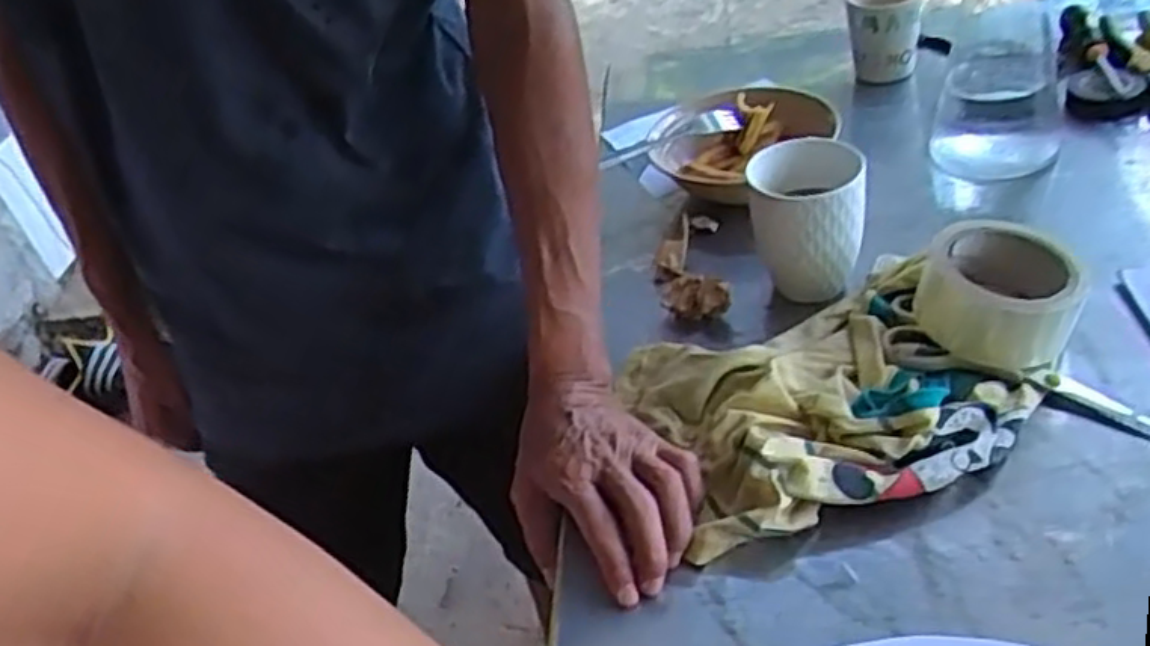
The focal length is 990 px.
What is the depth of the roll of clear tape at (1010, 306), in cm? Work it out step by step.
Edges: (921, 273), (1079, 316)
Physical size ≈ 11.1 cm
Size in pixels = √((1079 − 921)² + (316 − 273)²) = 164 px
Distance from the camera = focal length × physical size / size in pixels = 990 × 11.1 / 164 = 67.0 cm
